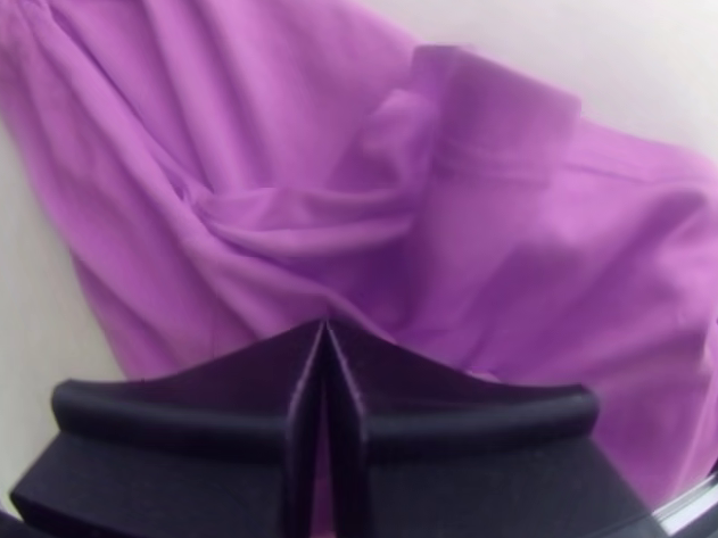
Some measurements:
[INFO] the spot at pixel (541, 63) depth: 11 cm
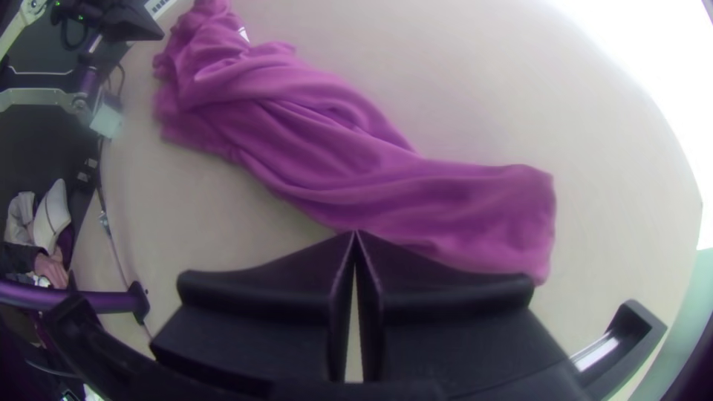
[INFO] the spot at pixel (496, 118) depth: 21 cm
